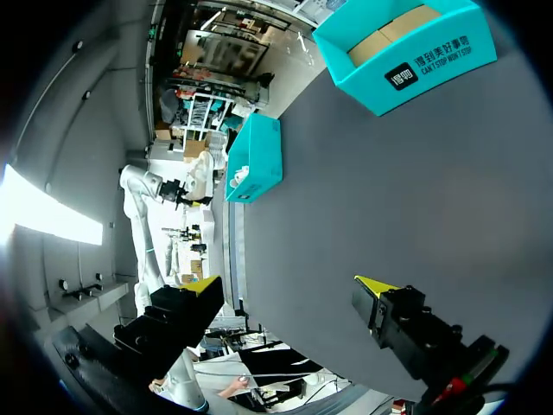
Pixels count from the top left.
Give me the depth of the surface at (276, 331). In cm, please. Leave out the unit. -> 66.8
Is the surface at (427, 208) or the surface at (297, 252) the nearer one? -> surface at (427, 208)
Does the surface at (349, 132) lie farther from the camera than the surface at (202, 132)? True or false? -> False.
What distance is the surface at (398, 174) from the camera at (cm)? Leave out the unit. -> 30.2
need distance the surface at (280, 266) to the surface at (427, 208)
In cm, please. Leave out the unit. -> 54.0
